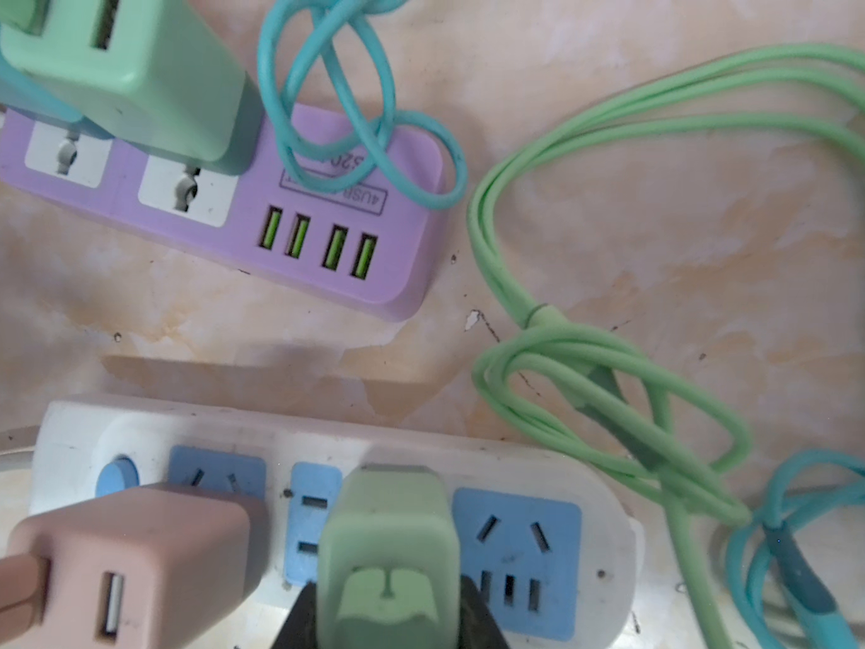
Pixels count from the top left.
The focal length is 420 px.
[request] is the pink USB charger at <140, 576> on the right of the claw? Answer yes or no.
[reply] No.
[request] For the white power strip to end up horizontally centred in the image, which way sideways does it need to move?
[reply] Left.
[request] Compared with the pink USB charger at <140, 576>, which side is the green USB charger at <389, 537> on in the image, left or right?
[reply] Right.
